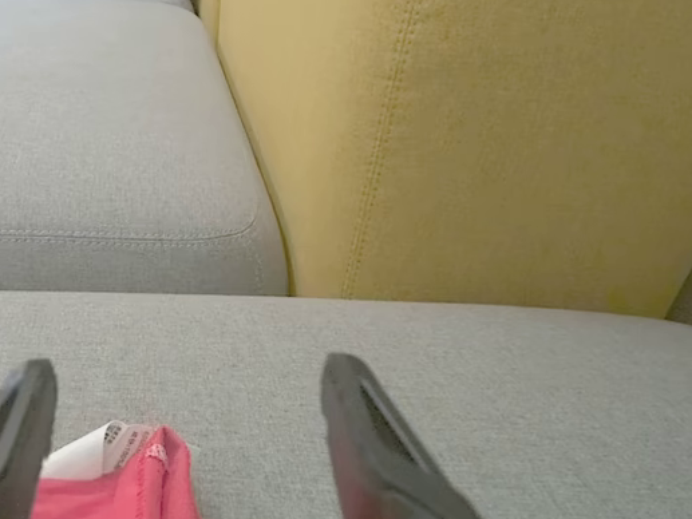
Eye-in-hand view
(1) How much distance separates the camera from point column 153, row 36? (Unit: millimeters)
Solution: roughly 1073 mm
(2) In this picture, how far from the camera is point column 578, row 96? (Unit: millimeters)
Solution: roughly 491 mm
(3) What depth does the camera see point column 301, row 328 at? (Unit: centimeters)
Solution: roughly 38.0 cm
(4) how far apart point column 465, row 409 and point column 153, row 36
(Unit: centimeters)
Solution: roughly 93.6 cm
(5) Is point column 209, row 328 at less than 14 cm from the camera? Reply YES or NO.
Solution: NO
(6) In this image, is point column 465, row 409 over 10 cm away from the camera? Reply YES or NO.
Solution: YES
